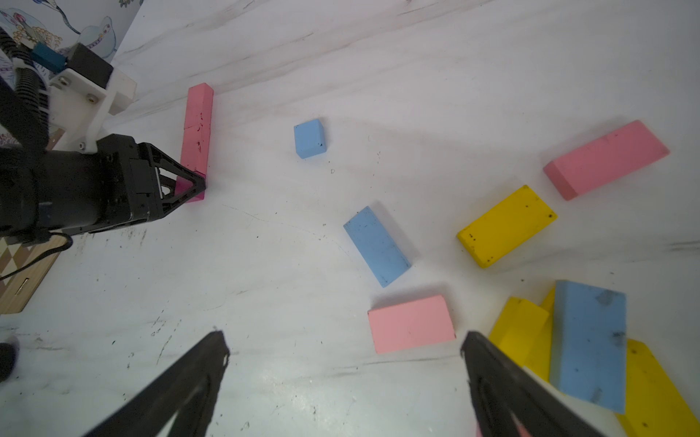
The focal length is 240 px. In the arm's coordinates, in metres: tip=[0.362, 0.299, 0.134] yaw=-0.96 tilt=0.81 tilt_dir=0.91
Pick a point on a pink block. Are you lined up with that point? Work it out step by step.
Pink block: at (411, 323)
Spot straight below the gripper: (382, 321)
Error right in the image ~ 0.022 m
Error up in the image ~ 0.000 m
Image right, in the arm's axes = (cos(yaw), sin(yaw)) = (cos(-0.96), sin(-0.96)) = (0.574, -0.819)
Image up, in the arm's axes = (-sin(yaw), cos(yaw)) = (0.819, 0.574)
Move = error right * image right + error up * image up = 0.022 * (0.574, -0.819) + 0.000 * (0.819, 0.574) = (0.013, -0.018) m
Target = tip + move = (0.362, 0.299) + (0.013, -0.018) = (0.375, 0.281) m
Distance to move = sqrt(0.013**2 + (-0.018)**2) = 0.022 m
Lined up (within 0.02 m)? 0.022 >= 0.02, so no
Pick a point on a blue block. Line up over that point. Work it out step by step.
Blue block: at (588, 340)
Spot straight below the gripper: (382, 321)
Error right in the image ~ 0.122 m
Error up in the image ~ -0.004 m
Image right, in the arm's axes = (cos(yaw), sin(yaw)) = (cos(-0.96), sin(-0.96)) = (0.574, -0.819)
Image up, in the arm's axes = (-sin(yaw), cos(yaw)) = (0.819, 0.574)
Move = error right * image right + error up * image up = 0.122 * (0.574, -0.819) + (-0.004) * (0.819, 0.574) = (0.067, -0.102) m
Target = tip + move = (0.362, 0.299) + (0.067, -0.102) = (0.429, 0.197) m
Distance to move = sqrt(0.067**2 + (-0.102)**2) = 0.122 m
Lined up already (within 0.02 m)? 0.122 >= 0.02, so no
